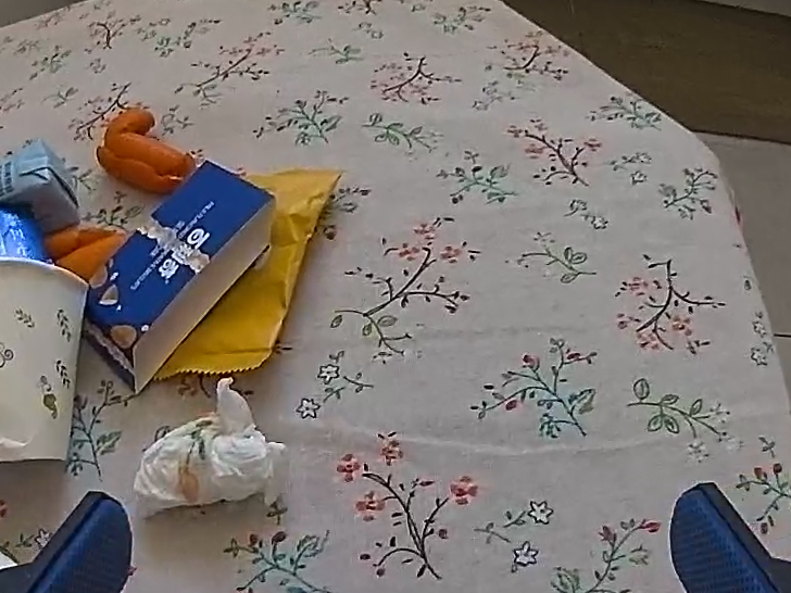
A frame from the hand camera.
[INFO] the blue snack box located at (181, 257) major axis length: 10.2 cm
